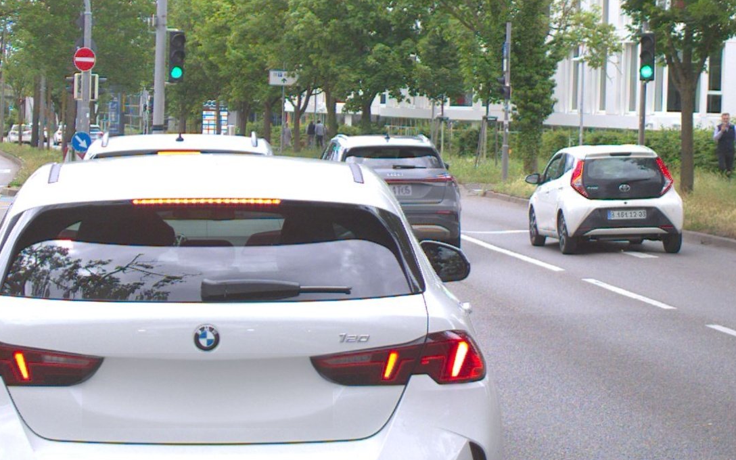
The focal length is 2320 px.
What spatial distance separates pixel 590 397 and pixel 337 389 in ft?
25.7

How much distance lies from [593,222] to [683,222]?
117 centimetres

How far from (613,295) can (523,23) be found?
41.5 meters

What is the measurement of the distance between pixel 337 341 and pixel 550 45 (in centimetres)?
5939

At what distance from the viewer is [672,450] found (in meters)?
11.9

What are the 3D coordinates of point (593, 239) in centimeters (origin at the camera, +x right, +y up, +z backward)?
(296, -11, -3058)

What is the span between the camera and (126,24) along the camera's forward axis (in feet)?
213

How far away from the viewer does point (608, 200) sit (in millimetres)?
30318

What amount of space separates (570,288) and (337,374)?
717 inches

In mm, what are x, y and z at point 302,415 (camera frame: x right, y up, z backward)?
(-186, -518, -6523)

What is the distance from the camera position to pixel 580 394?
1433 centimetres

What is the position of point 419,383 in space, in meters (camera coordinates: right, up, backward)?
(0.14, -0.43, -6.54)

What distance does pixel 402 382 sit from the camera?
654 cm

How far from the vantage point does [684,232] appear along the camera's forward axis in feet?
99.5

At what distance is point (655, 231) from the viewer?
3027cm

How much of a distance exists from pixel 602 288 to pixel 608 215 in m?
5.79

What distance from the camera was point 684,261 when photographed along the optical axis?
95.4ft

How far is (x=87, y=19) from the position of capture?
64.0 m
